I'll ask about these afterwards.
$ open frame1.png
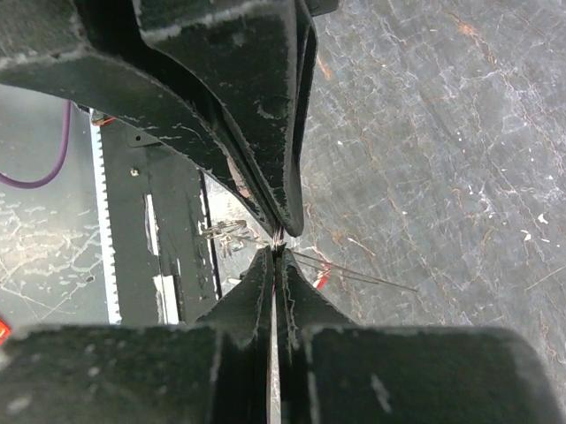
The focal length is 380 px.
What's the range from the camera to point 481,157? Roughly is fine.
Somewhere near 416 mm.
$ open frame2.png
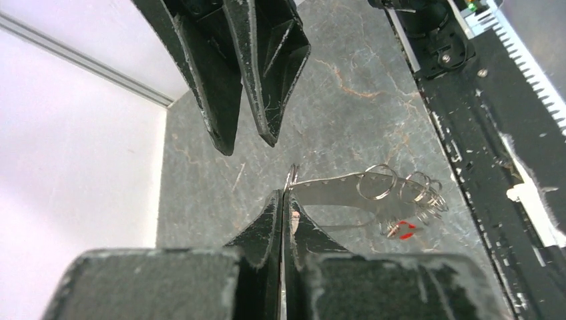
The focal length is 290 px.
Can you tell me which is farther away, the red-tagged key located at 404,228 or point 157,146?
Farther: point 157,146
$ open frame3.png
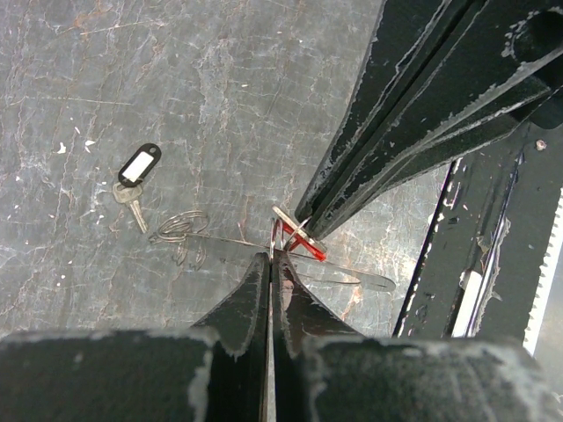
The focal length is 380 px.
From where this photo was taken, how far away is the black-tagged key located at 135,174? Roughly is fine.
347 mm from the camera.
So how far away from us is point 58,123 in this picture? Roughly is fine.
That's 354 mm.
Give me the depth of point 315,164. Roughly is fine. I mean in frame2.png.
It's roughly 514 mm from the lens.
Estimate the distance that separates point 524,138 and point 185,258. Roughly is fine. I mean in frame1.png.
My estimate is 394 mm.
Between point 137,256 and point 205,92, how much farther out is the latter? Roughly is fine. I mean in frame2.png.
My estimate is 139 mm.
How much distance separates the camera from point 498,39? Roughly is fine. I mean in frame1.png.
Approximately 436 mm.
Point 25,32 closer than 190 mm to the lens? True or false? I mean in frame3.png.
False.
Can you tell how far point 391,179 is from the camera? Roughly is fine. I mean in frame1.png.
It's roughly 422 mm from the lens.
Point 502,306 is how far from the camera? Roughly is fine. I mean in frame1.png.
Roughly 390 mm.
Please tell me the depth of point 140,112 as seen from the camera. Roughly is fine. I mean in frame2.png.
It's about 897 mm away.
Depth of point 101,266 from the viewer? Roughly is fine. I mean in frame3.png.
Roughly 332 mm.
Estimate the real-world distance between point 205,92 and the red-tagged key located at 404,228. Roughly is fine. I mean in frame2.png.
My estimate is 329 mm.
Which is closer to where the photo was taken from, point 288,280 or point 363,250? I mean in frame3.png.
Point 288,280, I think.
